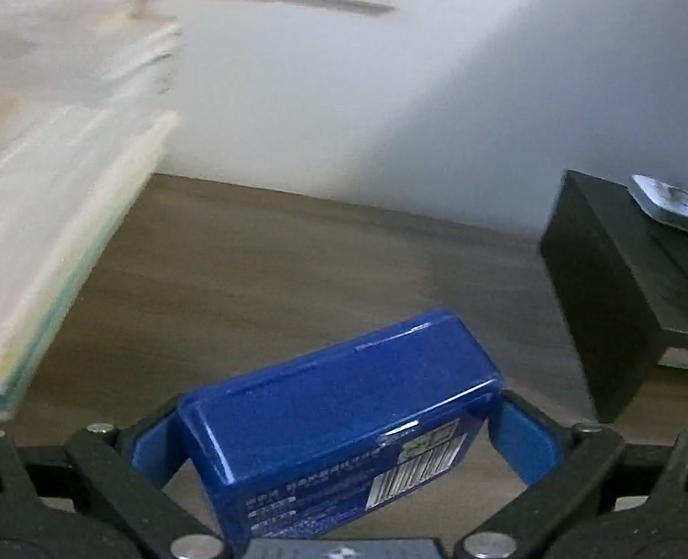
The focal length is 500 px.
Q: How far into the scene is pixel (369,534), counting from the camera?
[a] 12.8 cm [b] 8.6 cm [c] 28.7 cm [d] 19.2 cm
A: d
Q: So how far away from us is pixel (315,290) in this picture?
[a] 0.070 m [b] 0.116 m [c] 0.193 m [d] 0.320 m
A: d
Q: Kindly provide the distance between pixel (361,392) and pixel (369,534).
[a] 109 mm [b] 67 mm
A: a
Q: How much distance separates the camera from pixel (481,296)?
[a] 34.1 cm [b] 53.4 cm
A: a
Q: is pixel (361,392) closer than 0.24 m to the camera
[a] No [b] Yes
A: b
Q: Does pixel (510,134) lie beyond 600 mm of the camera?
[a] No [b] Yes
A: a
